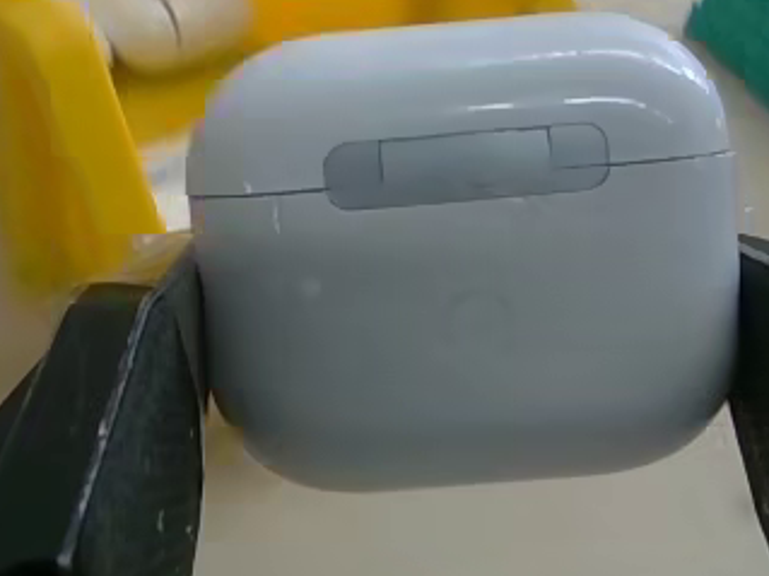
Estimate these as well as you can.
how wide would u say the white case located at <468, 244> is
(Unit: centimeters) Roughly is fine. 5
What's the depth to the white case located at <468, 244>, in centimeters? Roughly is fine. 9
